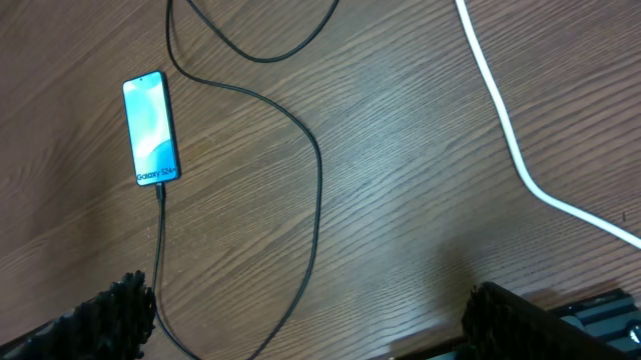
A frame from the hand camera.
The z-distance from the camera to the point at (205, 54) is 445 millimeters.
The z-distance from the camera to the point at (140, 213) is 483 millimeters.
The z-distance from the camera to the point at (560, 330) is 65 millimeters.
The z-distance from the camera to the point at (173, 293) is 469 millimeters.
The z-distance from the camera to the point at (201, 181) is 452 millimeters.
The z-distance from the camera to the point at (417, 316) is 373 millimeters.
